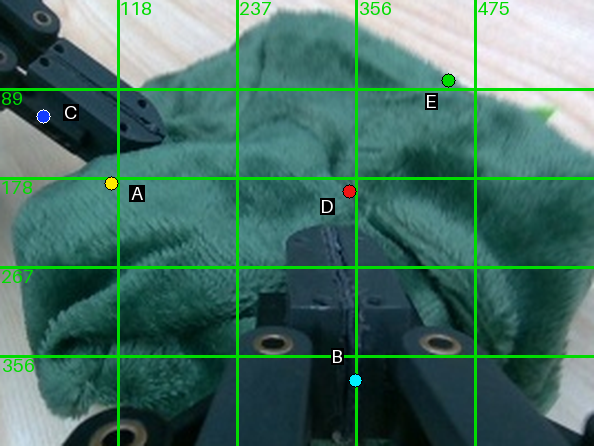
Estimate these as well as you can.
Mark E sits 14.8 cm from the camera.
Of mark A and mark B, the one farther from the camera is mark A.
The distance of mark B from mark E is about 10.6 cm.
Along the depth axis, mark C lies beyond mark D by 3.1 cm.
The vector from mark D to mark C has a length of 9.6 cm.
